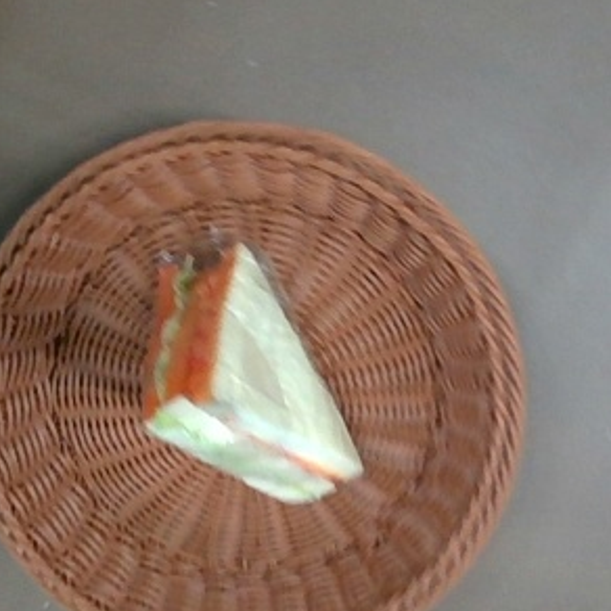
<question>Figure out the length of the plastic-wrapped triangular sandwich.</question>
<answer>0.137 m</answer>
